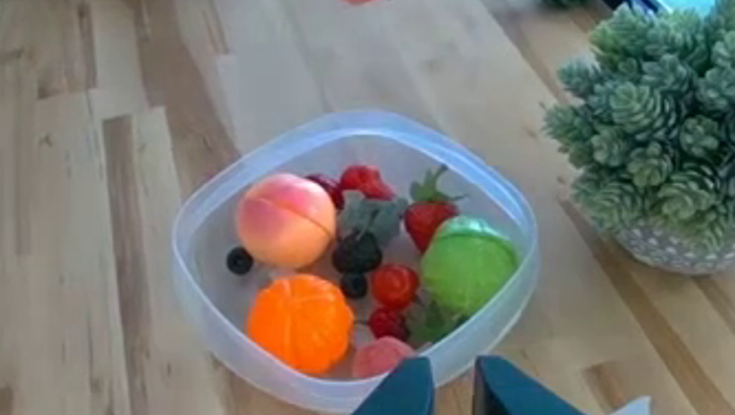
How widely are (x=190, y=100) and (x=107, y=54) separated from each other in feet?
0.349

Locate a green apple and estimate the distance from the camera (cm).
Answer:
[471, 272], 37.1 cm

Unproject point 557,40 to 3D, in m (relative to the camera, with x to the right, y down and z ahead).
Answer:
(0.161, -0.140, 0.618)

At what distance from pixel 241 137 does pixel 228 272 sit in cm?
13.3

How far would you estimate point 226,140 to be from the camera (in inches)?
20.82

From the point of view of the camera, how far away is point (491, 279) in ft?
1.215

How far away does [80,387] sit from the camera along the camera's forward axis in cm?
38.2

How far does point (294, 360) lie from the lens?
14.34 inches

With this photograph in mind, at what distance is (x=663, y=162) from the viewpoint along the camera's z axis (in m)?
0.343

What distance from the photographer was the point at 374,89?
570mm

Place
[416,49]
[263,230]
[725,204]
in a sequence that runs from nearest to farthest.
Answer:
[725,204] → [263,230] → [416,49]

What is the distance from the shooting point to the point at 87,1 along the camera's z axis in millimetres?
679

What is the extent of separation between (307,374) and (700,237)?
8.32 inches

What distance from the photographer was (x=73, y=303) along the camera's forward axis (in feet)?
1.390

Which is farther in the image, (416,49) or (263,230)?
(416,49)

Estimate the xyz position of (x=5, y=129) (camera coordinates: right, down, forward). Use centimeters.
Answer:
(-26.9, -5.7, 54.5)

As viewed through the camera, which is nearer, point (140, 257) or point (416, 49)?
point (140, 257)

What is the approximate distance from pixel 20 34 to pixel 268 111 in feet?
0.836
